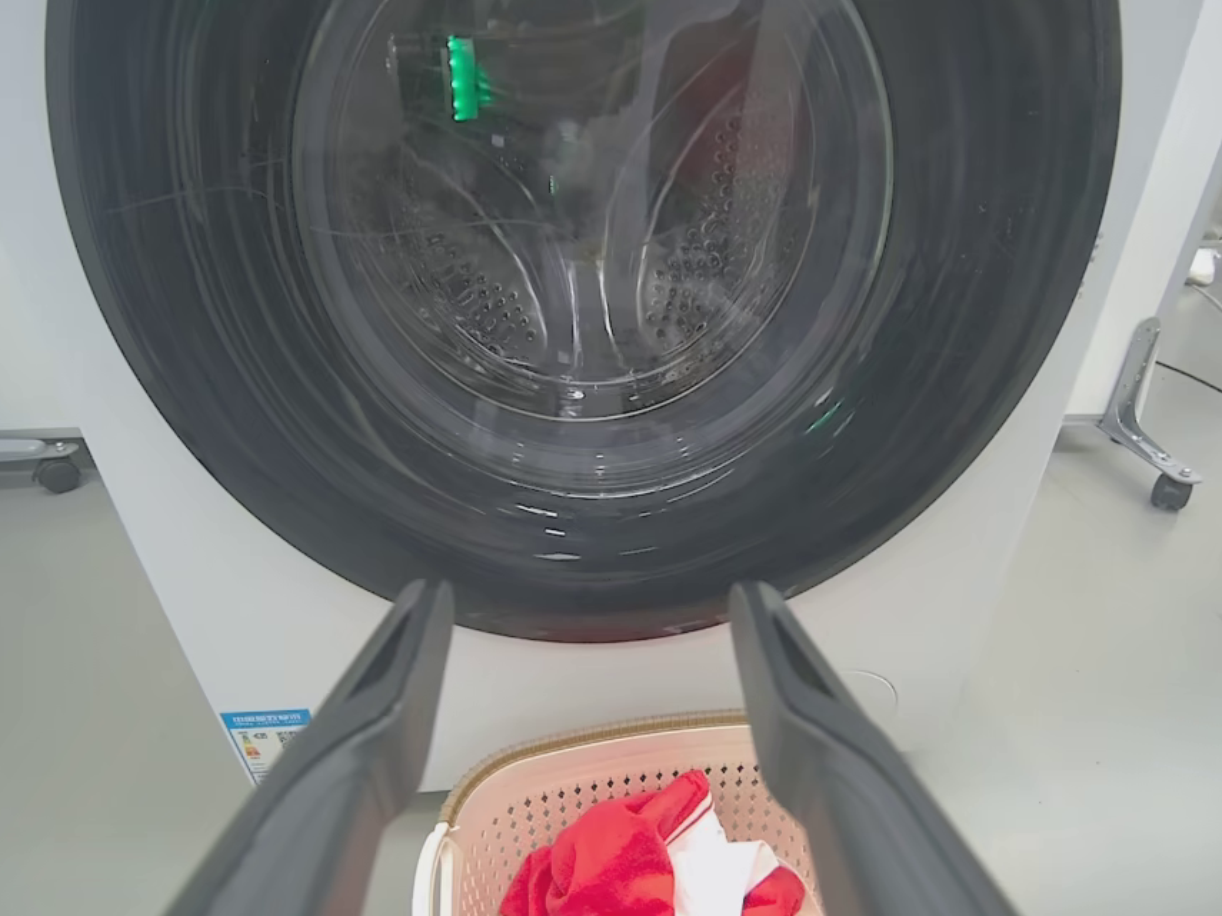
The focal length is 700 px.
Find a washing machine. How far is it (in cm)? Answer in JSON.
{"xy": [550, 279], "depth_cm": 35.7}
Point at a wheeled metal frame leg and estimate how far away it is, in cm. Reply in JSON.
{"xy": [1179, 479], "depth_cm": 86.9}
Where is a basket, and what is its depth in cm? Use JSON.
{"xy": [543, 779], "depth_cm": 43.0}
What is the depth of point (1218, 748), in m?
0.573
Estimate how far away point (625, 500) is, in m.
0.375
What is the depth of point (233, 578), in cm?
41.2
